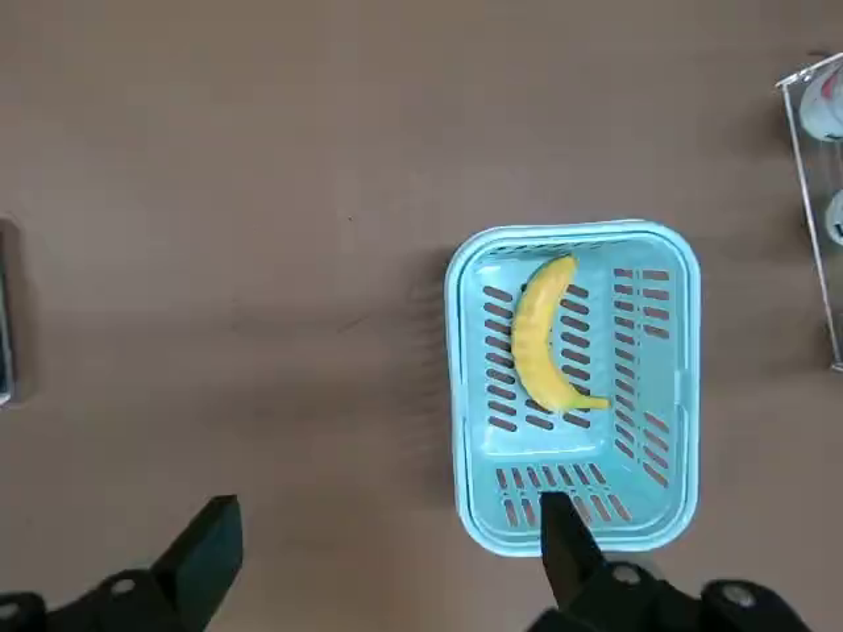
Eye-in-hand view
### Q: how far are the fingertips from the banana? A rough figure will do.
The fingertips are 39 cm from the banana.

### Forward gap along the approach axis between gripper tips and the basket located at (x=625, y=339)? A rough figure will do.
The basket: 36 cm.

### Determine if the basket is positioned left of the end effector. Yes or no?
no

